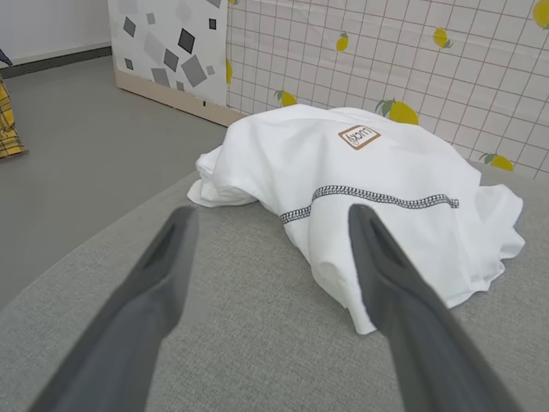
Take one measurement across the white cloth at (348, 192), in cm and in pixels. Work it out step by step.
Physical size ≈ 22.0 cm
Edges: (251, 115), (473, 292)
Size in pixels = √((473 − 251)² + (292 − 115)²) = 284 px
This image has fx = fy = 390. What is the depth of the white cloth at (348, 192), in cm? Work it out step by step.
Distance from the camera = focal length × physical size ÷ size in pixels = 390 × 22.0 ÷ 284 = 30.2 cm
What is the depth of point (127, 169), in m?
1.090
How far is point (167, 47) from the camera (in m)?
1.293
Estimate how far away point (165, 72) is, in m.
1.350
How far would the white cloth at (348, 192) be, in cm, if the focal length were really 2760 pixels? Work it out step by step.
Distance from the camera = focal length × physical size ÷ size in pixels = 2760 × 22.0 ÷ 284 = 213.8 cm
